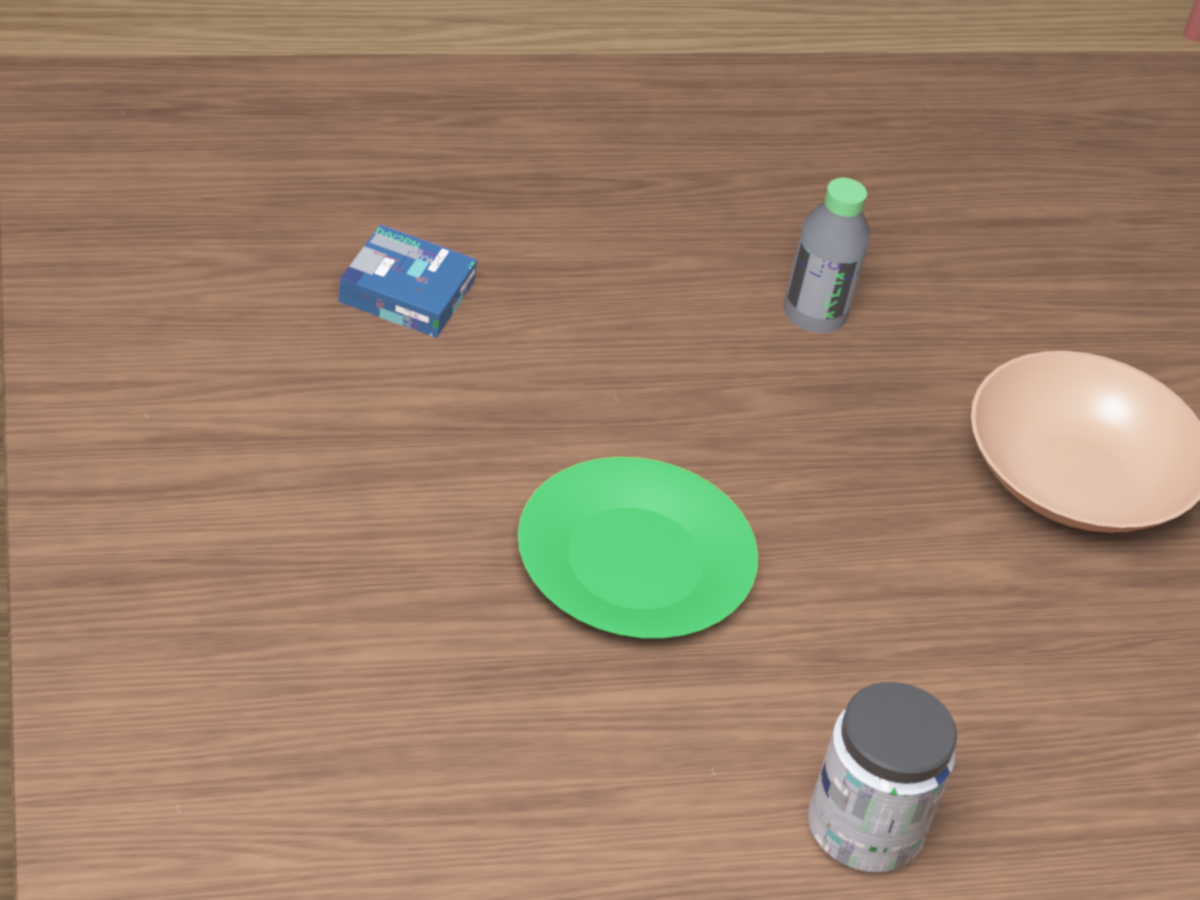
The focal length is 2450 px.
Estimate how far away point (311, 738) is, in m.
1.602
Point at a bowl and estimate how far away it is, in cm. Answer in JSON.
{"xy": [1088, 441], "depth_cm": 189.3}
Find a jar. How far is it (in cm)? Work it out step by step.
Location: (883, 776)
Opposite edges: (853, 867), (913, 686)
Span in pixels = √((913 - 853)² + (867 - 686)²) = 191 px
Actual span ≈ 12.6 cm
Depth = focal length · actual span / span in pixels = 2450 · 12.6 / 191 = 161.6 cm
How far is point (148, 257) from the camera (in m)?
1.903
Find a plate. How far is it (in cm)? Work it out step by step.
Location: (638, 547)
Opposite edges: (519, 529), (756, 565)
Span in pixels = √((756 - 519)² + (565 - 529)²) = 240 px
Actual span ≈ 16.9 cm
Depth = focal length · actual span / span in pixels = 2450 · 16.9 / 240 = 172.5 cm
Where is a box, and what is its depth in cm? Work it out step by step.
Location: (407, 281)
Opposite edges: (353, 260), (461, 300)
Span in pixels = √((461 - 353)² + (300 - 260)²) = 115 px
Actual span ≈ 8.9 cm
Depth = focal length · actual span / span in pixels = 2450 · 8.9 / 115 = 189.6 cm
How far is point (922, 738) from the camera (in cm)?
152.8
